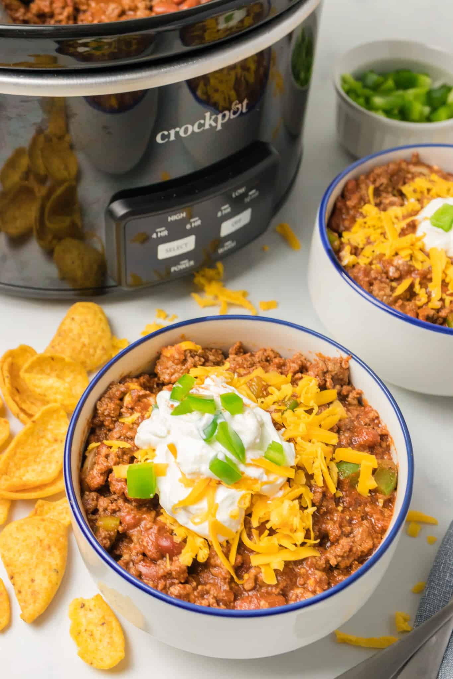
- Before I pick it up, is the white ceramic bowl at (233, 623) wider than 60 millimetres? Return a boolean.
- True
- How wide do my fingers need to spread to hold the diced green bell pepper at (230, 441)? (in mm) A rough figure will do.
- ~8 millimetres
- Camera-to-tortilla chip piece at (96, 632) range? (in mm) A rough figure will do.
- ~487 millimetres
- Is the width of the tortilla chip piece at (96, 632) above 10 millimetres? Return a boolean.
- True
